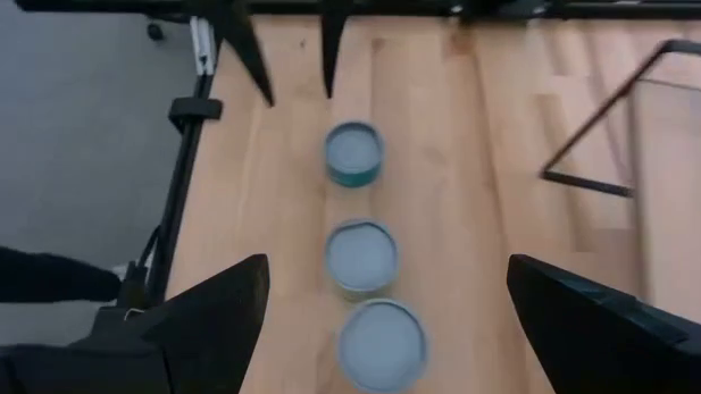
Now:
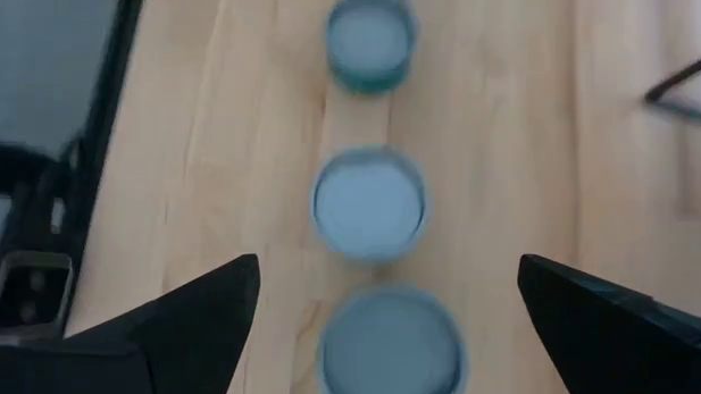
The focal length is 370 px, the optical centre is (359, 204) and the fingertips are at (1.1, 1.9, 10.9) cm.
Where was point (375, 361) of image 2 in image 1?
[373, 348]
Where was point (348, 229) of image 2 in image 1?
[350, 272]
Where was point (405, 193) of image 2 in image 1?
[385, 246]
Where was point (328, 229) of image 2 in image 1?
[337, 273]
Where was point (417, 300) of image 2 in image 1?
[396, 307]
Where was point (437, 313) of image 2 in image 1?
[409, 314]
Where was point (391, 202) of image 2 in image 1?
[376, 253]
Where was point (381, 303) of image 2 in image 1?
[374, 311]
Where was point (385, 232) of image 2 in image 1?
[374, 272]
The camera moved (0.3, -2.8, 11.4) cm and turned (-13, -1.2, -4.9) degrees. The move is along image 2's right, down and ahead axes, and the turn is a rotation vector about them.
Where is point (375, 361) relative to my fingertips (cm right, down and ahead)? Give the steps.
In image 1: (373, 348)
Lens distortion: small
Without the rotation = (373, 348) rotated by (13, 1.2, 4.9) degrees = (372, 259)
Disparity in y = 259 - 361 = -102 px
Pixels from centre = 259 - 204 = 55 px
Depth = (focal length · move down - pixels from centre · move ahead) / disparity = (370 · (-2.8) - 55 · 11.4) / (-102) = (-1036 - 627) / (-102) = -1663 / (-102) = 16.3 cm
Right of the camera = (x - centre x) · depth / focal length = (375 - 359) · 16.3 / 370 = 0.7 cm
Down from the camera = (y - centre y) · depth / focal length = (361 - 204) · 16.3 / 370 = 6.9 cm
Offset = (right, down, depth) - fingertips = (0.7, 6.9, 16.3) - (1.1, 1.9, 10.9) = (-0.4, 5.0, 5.4) cm
Between the fingers? no
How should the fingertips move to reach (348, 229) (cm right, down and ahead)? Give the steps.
In image 1: (350, 272)
Lens distortion: small
Without the rotation = (350, 272) rotated by (13, 1.2, 4.9) degrees = (356, 187)
Disparity in y = 187 - 229 = -42 px
Pixels from centre = 187 - 204 = -17 px
Depth = (focal length · move down - pixels from centre · move ahead) / disparity = (370 · (-2.8) - (-17) · 11.4) / (-42) = (-1036 - (-193.8)) / (-42) = -842.2 / (-42) = 20.1 cm
Right of the camera = (x - centre x) · depth / focal length = (348 - 359) · 20.1 / 370 = -0.6 cm
Down from the camera = (y - centre y) · depth / focal length = (229 - 204) · 20.1 / 370 = 1.4 cm
Offset = (right, down, depth) - fingertips = (-0.6, 1.4, 20.1) - (1.1, 1.9, 10.9) = (-1.7, -0.5, 9.2) cm
Between the fingers? no
